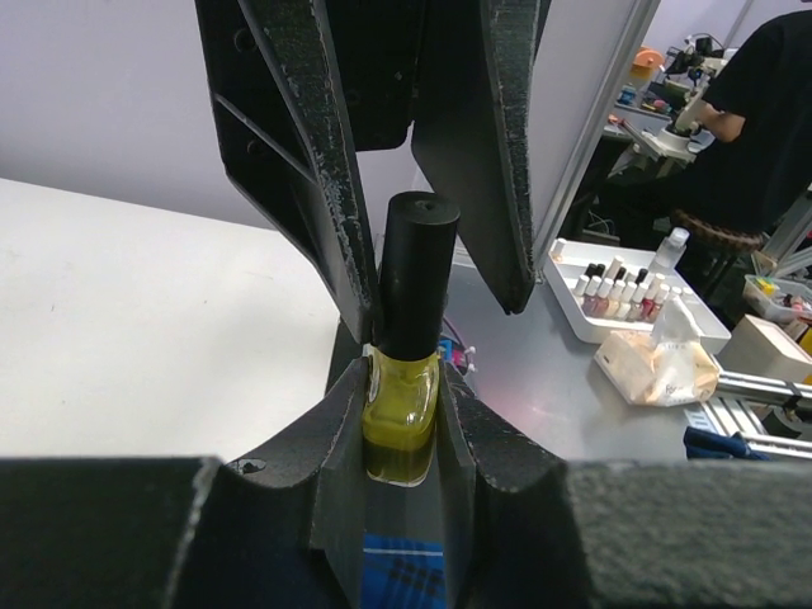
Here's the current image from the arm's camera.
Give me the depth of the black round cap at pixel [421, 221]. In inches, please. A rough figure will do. 4 in
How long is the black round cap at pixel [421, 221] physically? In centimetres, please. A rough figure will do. 4 cm
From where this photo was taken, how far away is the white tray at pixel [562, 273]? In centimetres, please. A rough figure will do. 90 cm
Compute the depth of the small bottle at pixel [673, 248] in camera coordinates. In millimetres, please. 913 mm
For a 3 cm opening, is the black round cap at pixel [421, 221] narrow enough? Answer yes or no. yes
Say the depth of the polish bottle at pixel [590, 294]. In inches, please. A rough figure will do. 32 in
